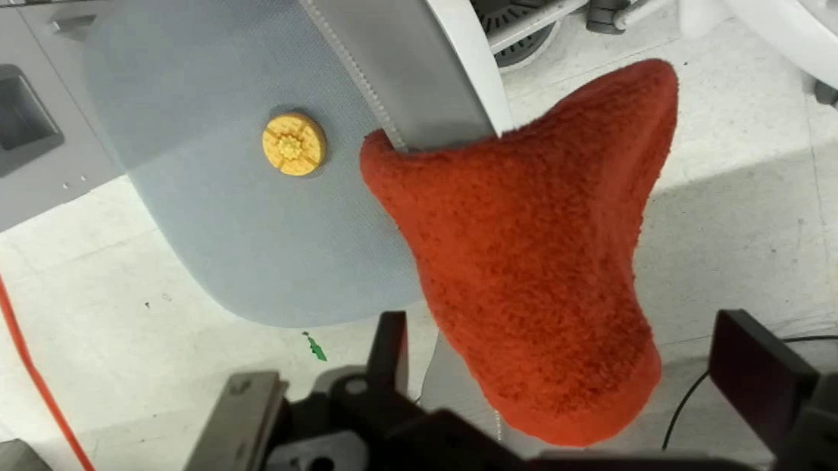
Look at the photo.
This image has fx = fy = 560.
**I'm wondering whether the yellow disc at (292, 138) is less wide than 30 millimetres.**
No.

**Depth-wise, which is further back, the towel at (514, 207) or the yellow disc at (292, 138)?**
yellow disc

